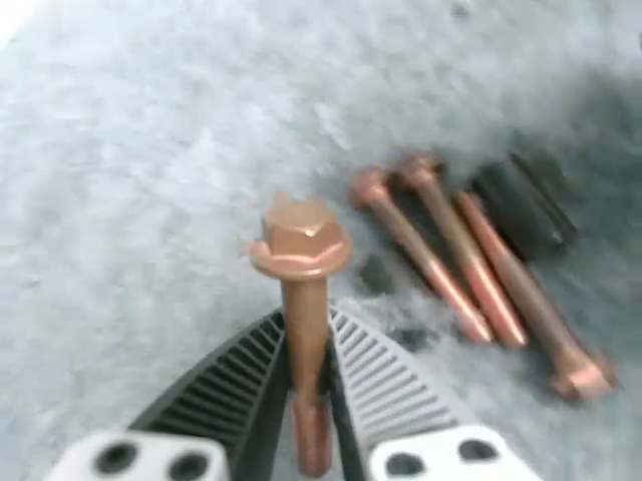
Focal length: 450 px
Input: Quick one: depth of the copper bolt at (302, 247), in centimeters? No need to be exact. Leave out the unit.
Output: 10
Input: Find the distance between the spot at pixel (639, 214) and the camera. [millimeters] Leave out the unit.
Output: 140
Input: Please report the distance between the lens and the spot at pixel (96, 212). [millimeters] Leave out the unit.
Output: 241
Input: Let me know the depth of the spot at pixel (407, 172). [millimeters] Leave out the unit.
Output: 160
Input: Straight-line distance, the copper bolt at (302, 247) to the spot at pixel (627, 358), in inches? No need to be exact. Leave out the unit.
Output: 4
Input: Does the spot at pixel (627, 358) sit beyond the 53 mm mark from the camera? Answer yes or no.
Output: yes
